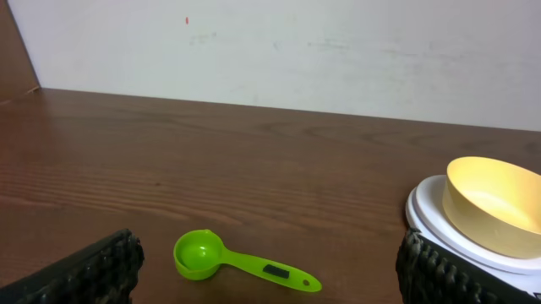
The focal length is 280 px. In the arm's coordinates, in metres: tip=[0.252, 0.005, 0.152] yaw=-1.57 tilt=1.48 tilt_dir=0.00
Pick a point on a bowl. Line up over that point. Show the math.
Bowl: pixel (495, 203)
Where the gripper would land: below the picture
Offset right in the picture ≈ 0.267 m
Offset up in the picture ≈ 0.178 m
Picture right, in the arm's axes = (cos(yaw), sin(yaw)) = (cos(-1.57), sin(-1.57)) = (0.001, -1.000)
Picture up, in the arm's axes = (-sin(yaw), cos(yaw)) = (1.000, 0.001)
Move = offset right * picture right + offset up * picture up = 0.267 * (0.001, -1.000) + 0.178 * (1.000, 0.001) = (0.178, -0.267) m
Target = tip + move = (0.252, 0.005) + (0.178, -0.267) = (0.430, -0.262) m
Length of the move = sqrt(0.178^2 + (-0.267)^2) = 0.321 m
Lined up to begin with (within 0.02 m)? 0.321 >= 0.02, so no
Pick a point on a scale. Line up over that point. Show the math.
Scale: pixel (431, 210)
Where the gripper would land: below the picture
Offset right in the picture ≈ 0.187 m
Offset up in the picture ≈ 0.166 m
Picture right, in the arm's axes = (cos(yaw), sin(yaw)) = (cos(-1.57), sin(-1.57)) = (0.001, -1.000)
Picture up, in the arm's axes = (-sin(yaw), cos(yaw)) = (1.000, 0.001)
Move = offset right * picture right + offset up * picture up = 0.187 * (0.001, -1.000) + 0.166 * (1.000, 0.001) = (0.166, -0.187) m
Target = tip + move = (0.252, 0.005) + (0.166, -0.187) = (0.418, -0.182) m
Length of the move = sqrt(0.166^2 + (-0.187)^2) = 0.250 m
Lined up to begin with (within 0.02 m)? 0.250 >= 0.02, so no
